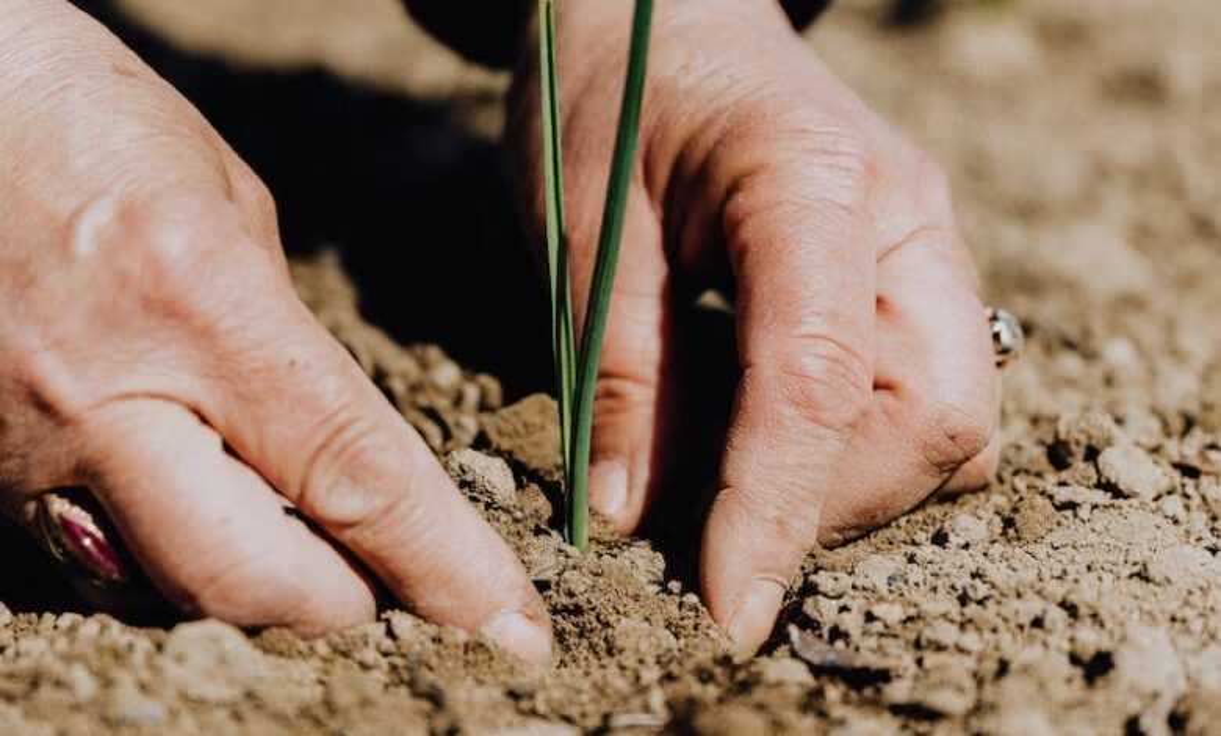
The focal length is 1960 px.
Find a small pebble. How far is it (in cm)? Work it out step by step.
Location: (1132, 472)
Edges: (1099, 456), (1168, 489)
Size in the image = √((1168 − 1099)² + (489 − 456)²) = 76 px
Physical size ≈ 1.2 cm
Depth = focal length × physical size ÷ size in the image = 1960 × 1.2 ÷ 76 = 30.9 cm
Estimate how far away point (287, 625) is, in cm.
26.0
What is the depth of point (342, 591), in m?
0.261
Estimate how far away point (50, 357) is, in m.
0.254
